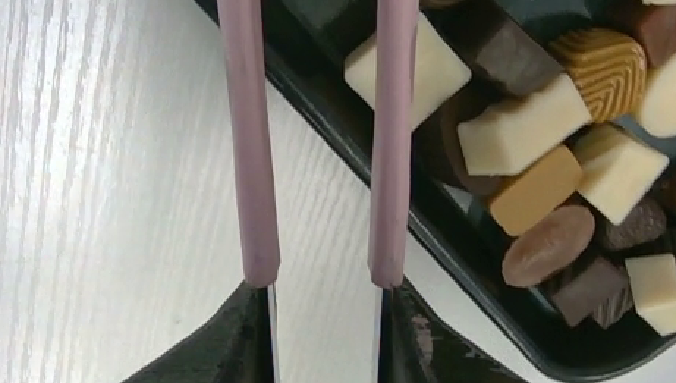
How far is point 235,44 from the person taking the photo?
0.343ft

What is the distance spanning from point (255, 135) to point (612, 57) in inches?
5.00

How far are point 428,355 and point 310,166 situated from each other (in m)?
0.116

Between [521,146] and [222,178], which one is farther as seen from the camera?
[222,178]

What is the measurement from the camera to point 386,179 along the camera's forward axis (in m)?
0.112

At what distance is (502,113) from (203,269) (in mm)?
107

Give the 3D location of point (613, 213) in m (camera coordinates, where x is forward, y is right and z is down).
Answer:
(0.205, 0.089, 0.007)

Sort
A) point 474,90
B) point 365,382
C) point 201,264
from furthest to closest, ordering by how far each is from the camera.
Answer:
point 365,382
point 201,264
point 474,90

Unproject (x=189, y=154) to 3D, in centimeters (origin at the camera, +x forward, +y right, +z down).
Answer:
(19.0, -4.4, -1.1)

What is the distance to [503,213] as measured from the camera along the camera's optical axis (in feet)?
0.674

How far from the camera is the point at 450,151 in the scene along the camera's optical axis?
185 millimetres

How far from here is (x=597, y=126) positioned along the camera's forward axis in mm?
208

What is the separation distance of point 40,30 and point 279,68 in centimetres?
6.4

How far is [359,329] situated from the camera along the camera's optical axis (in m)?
0.239

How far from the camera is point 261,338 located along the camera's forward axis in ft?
0.349

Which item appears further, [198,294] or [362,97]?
[198,294]

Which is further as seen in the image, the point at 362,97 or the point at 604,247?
the point at 604,247

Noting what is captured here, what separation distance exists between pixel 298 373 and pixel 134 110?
0.119 meters

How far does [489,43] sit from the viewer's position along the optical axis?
0.169m

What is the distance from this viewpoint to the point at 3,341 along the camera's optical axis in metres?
0.205

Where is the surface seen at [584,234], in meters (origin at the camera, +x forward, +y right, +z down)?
(0.216, 0.084, 0.015)

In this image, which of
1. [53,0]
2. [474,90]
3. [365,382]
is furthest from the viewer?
[365,382]

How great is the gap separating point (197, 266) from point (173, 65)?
0.068 metres
